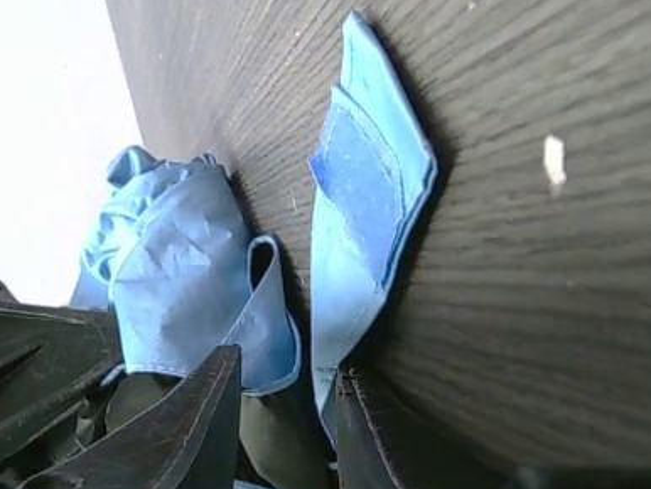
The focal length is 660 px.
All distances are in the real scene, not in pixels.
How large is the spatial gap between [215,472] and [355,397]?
0.091 ft

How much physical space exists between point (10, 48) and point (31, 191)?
13.7 centimetres

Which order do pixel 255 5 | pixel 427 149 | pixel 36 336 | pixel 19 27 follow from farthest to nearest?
pixel 19 27 > pixel 36 336 > pixel 255 5 > pixel 427 149

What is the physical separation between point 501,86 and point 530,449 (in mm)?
47

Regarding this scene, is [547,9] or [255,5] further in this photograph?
[255,5]

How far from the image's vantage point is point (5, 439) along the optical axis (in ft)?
0.663

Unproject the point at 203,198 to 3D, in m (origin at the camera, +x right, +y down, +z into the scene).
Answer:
(-0.040, -0.015, 0.214)

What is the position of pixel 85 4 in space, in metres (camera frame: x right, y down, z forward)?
(-0.235, -0.234, 0.650)

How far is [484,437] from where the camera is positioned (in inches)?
3.90

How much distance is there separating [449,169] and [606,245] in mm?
30

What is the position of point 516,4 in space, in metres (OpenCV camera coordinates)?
(0.020, -0.024, 0.070)

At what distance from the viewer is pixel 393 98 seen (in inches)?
3.84

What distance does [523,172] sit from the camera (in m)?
0.076

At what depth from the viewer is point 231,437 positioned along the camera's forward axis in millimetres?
126

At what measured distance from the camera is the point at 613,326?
67 millimetres

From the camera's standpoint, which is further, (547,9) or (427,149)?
(427,149)

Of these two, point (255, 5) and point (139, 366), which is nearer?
point (255, 5)

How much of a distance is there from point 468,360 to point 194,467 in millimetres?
43

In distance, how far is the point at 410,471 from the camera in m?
0.081

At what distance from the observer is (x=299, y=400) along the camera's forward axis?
0.577 ft

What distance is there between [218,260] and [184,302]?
0.018 meters

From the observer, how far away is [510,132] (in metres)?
0.076

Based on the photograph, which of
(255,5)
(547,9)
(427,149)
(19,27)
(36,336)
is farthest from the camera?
(19,27)
